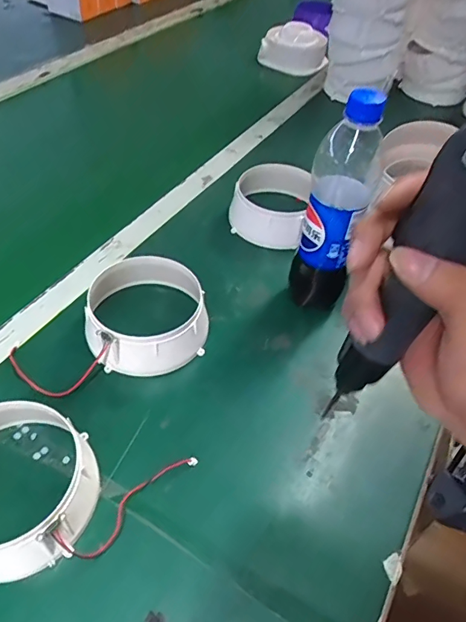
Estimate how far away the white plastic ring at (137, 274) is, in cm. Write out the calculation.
Edges: (84, 316), (208, 316)
True span ≈ 12.9 cm
Span in pixels = 208 - 84 = 124 px
Focal length ≈ 480 px
Depth = focal length × true span / span in pixels = 480 × 12.9 / 124 = 49.9 cm
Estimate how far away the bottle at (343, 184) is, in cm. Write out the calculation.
Edges: (362, 87), (315, 308)
True span ≈ 23.3 cm
Span in pixels = √((362 - 315)² + (308 - 87)²) = 226 px
Depth = focal length × true span / span in pixels = 480 × 23.3 / 226 = 49.5 cm
